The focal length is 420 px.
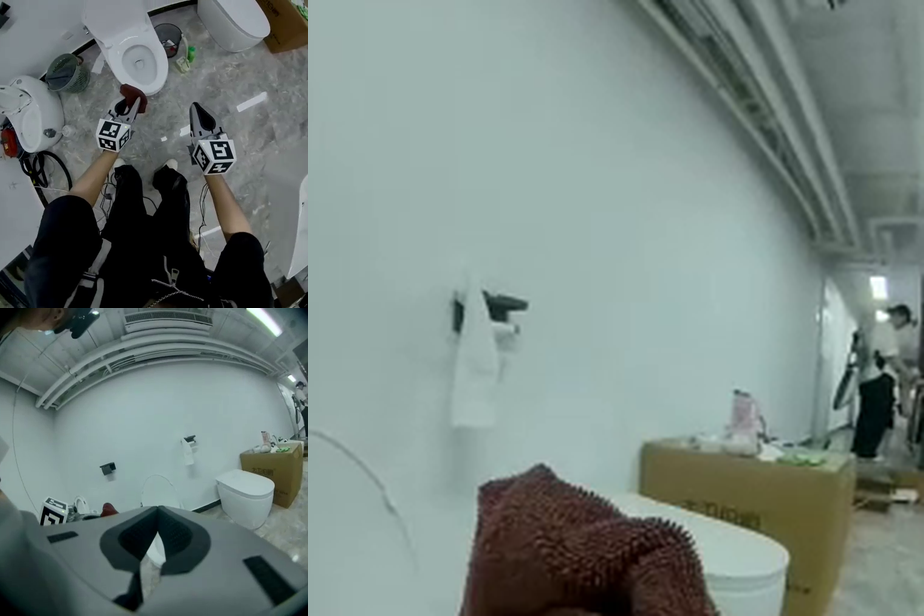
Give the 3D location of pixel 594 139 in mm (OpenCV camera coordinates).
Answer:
(-83, -610, 1589)

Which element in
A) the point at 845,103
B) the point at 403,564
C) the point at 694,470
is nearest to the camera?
the point at 403,564

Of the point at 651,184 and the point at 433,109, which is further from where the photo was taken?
the point at 651,184

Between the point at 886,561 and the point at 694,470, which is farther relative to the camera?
the point at 886,561

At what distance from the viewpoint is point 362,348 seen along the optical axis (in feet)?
3.017

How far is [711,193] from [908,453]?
338.7 centimetres

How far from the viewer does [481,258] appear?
1197 millimetres

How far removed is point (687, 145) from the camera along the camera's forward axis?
214.0cm

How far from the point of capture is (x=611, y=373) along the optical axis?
1.617m

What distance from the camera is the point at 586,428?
4.883 feet

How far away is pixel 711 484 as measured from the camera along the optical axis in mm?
1518

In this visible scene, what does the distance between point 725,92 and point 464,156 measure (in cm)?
168.0

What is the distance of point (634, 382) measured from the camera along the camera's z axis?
1.730 metres

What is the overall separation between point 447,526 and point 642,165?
1522 millimetres

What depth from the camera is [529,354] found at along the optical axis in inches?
51.61

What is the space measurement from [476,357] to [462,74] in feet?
2.533

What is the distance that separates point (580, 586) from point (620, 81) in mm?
1904

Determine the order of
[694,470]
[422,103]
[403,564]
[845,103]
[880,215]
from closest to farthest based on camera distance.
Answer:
[403,564]
[422,103]
[694,470]
[845,103]
[880,215]

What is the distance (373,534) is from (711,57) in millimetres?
2472

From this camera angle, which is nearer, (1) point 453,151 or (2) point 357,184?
(2) point 357,184

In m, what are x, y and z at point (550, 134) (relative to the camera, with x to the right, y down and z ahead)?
(-0.217, -0.564, 1.417)

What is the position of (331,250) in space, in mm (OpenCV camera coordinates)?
(-606, -151, 882)

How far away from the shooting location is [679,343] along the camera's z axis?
2.025 meters
